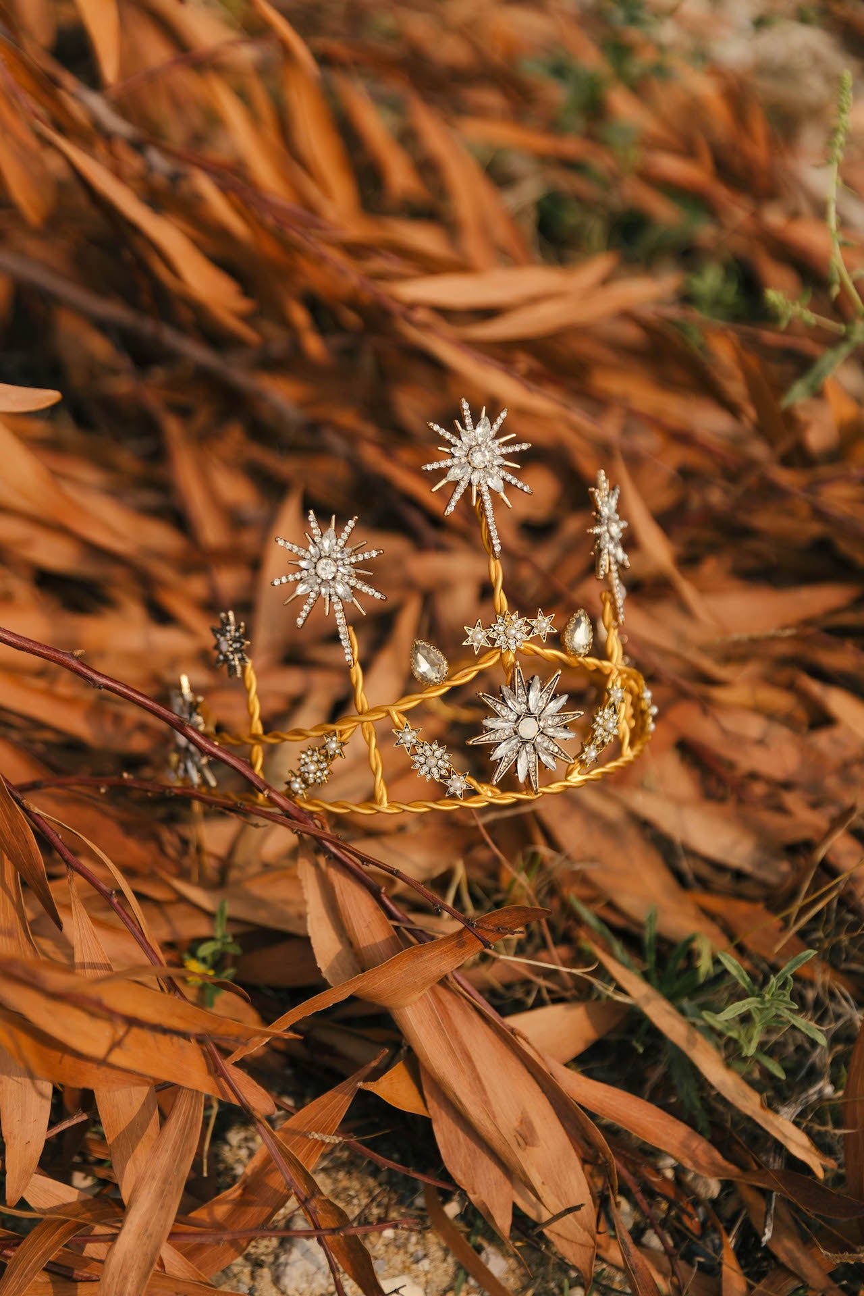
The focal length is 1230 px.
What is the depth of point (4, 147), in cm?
41.0
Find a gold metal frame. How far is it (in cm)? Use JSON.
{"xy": [462, 677], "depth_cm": 39.1}
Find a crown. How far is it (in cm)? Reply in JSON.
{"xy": [493, 661], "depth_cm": 39.7}
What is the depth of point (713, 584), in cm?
47.2
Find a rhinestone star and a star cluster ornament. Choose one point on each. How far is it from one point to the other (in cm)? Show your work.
Rhinestone star: pixel (329, 574), depth ≈ 39.4 cm
Star cluster ornament: pixel (478, 464), depth ≈ 39.6 cm
Gap across the image ≈ 6.0 cm
Depth gap = 39.6 - 39.4 = 0.2 cm
Distance = sqrt(gap across the image^2 + depth gap^2) = sqrt(6.0^2 + 0.2^2) = 6.0 cm
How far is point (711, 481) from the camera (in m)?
0.49
